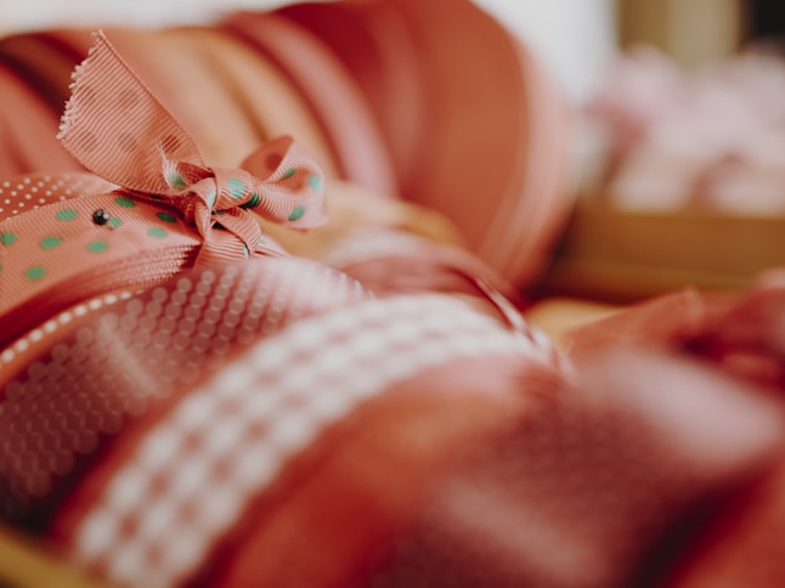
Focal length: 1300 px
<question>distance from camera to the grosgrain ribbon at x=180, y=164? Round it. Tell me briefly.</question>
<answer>The range from the camera to the grosgrain ribbon at x=180, y=164 is 10 inches.</answer>
